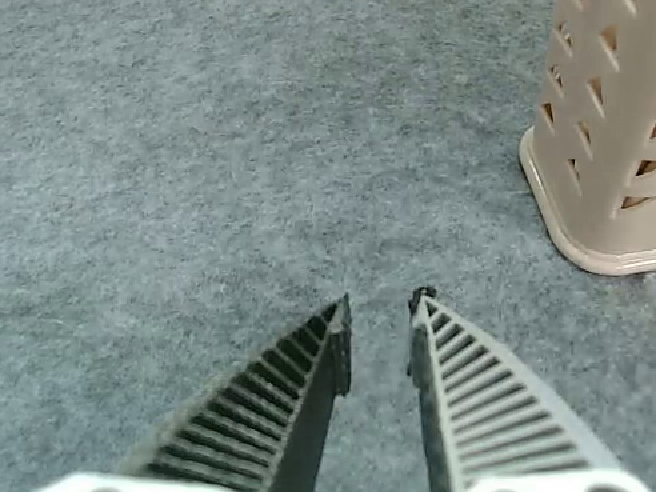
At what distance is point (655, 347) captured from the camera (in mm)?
178

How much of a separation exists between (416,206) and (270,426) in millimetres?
141

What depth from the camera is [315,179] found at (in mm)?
235

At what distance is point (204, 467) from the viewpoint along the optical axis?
0.09 metres

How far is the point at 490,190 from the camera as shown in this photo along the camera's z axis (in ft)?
0.73

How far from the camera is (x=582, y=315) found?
0.19m

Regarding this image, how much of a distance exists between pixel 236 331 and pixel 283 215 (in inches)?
1.92

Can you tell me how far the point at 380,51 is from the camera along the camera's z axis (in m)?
0.28

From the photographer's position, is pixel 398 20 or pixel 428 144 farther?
pixel 398 20

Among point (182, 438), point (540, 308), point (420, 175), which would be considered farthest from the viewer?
point (420, 175)

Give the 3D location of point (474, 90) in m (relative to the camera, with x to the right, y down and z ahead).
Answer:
(0.063, -0.067, 0.254)

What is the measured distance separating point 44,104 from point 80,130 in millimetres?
29

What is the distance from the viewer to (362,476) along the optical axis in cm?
16.9

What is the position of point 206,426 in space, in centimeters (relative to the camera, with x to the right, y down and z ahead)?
(-1.8, 2.7, 9.2)

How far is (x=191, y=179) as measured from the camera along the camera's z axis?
24.4 centimetres

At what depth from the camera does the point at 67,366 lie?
20.2cm

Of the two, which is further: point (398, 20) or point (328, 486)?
point (398, 20)

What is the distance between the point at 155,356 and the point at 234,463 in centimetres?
12.1

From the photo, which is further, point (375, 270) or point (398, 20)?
point (398, 20)

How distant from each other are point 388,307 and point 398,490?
56 millimetres

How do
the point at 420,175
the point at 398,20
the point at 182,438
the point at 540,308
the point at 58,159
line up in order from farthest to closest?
the point at 398,20 → the point at 58,159 → the point at 420,175 → the point at 540,308 → the point at 182,438

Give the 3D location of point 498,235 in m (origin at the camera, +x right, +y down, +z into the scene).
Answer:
(0.060, -0.004, 0.209)

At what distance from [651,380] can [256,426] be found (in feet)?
0.43
